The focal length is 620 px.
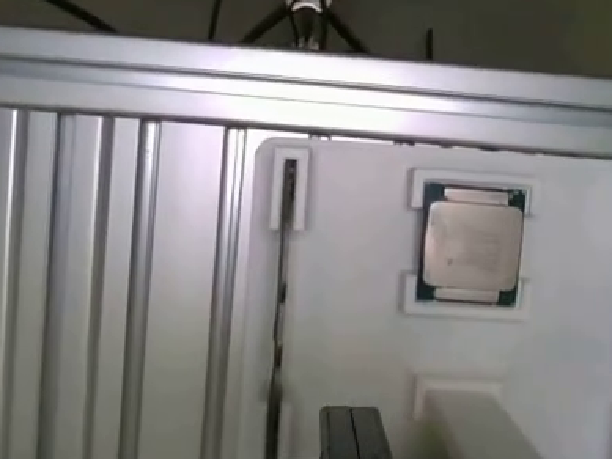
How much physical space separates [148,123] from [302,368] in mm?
134

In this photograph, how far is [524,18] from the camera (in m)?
1.124

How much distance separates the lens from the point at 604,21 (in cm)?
112.6

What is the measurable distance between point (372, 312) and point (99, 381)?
0.435 ft

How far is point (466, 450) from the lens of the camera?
23.3 cm

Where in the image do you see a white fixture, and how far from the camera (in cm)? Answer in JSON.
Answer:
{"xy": [346, 283], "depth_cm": 28.5}

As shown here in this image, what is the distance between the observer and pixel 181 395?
298 millimetres

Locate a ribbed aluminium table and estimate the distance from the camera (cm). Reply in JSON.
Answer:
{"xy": [41, 330], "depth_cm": 29.4}

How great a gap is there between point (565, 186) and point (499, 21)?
947 millimetres

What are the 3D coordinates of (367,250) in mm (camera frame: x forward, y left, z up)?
(284, -28, -9)

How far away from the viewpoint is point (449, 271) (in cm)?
27.3

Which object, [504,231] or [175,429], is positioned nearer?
[504,231]

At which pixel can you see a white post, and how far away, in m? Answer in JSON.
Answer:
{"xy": [472, 414], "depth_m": 0.266}

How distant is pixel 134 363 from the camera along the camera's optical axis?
296 millimetres

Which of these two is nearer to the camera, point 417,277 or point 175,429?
point 417,277

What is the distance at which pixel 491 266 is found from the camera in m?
0.273

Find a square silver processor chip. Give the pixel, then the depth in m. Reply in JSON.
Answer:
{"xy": [475, 246], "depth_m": 0.272}

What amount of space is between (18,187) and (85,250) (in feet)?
0.142

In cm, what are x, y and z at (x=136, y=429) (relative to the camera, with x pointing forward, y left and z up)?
(29.9, 8.1, -9.5)

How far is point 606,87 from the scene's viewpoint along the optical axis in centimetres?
28.6
